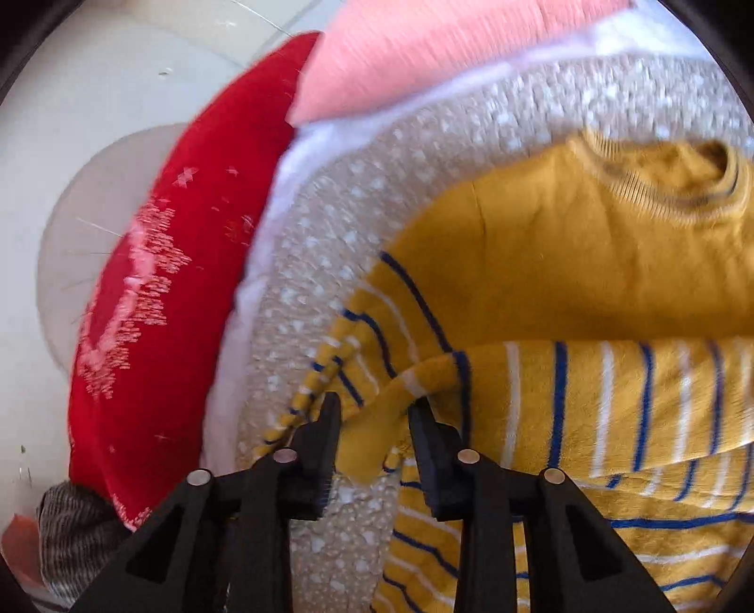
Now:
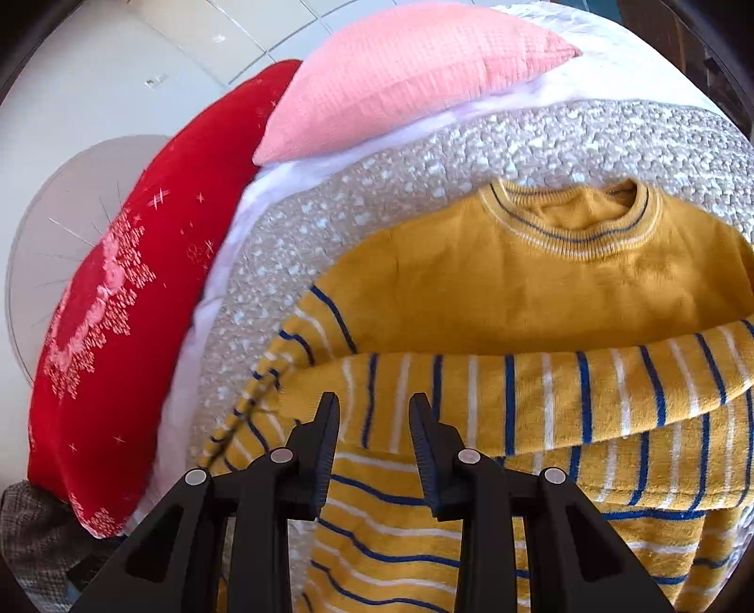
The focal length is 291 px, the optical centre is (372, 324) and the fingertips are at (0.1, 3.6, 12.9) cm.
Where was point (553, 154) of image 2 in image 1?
[630, 107]
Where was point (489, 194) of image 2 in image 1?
[580, 143]
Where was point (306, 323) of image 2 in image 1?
[375, 300]
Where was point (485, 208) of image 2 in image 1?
[579, 159]
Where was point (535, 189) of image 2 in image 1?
[624, 142]
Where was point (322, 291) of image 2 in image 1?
[391, 261]
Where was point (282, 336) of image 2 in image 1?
[347, 316]
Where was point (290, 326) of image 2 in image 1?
[356, 304]
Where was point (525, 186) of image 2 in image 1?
[613, 138]
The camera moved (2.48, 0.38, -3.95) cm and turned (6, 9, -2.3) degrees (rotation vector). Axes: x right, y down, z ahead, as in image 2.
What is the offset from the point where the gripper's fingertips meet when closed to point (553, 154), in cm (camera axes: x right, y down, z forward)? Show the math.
Same point in image 1: (630, 107)
Lens distortion: too large to triangulate
Estimated depth ≈ 19.0 cm
Right of the camera ≈ 16.3 cm
Down from the camera ≈ -15.3 cm
Offset = (right, down, depth) - fingertips = (16.3, -15.3, 19.0) - (0.1, 3.6, 12.9) = (16.2, -18.9, 6.1) cm
Between the fingers? no
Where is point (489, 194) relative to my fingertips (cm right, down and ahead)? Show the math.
Same point in image 1: (580, 143)
Lens distortion: too large to triangulate
Estimated depth ≈ 19.4 cm
Right of the camera ≈ 9.0 cm
Down from the camera ≈ -10.0 cm
Offset = (right, down, depth) - fingertips = (9.0, -10.0, 19.4) - (0.1, 3.6, 12.9) = (8.9, -13.6, 6.5) cm
Between the fingers? no
